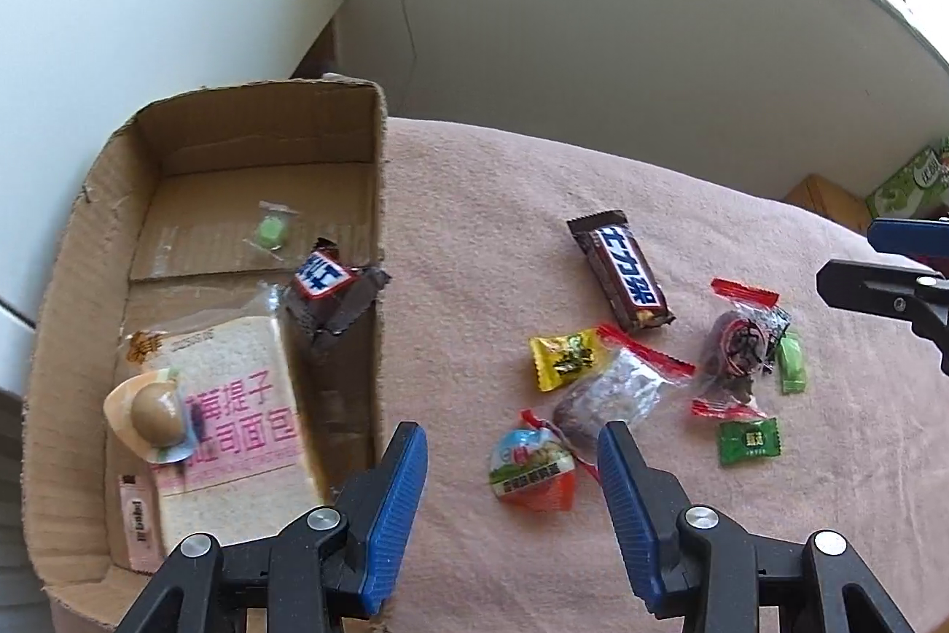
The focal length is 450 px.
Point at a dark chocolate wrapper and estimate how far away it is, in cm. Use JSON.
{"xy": [603, 235], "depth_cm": 24.5}
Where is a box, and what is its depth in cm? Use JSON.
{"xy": [162, 219], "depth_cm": 20.4}
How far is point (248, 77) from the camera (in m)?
0.34
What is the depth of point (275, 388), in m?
0.15
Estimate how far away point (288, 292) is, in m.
0.17
